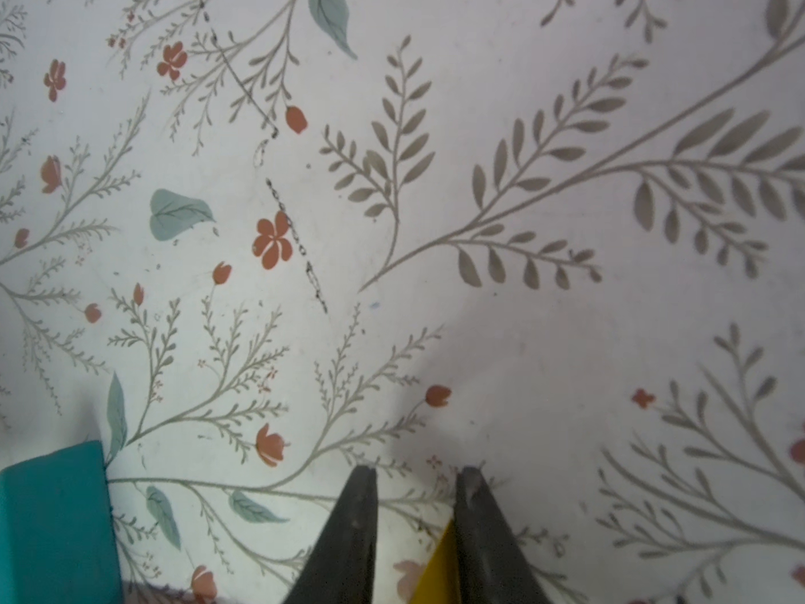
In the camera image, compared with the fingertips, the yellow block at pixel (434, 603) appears lower.
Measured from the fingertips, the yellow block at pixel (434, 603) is 2.1 centimeters away.
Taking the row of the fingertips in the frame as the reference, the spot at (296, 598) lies below it.
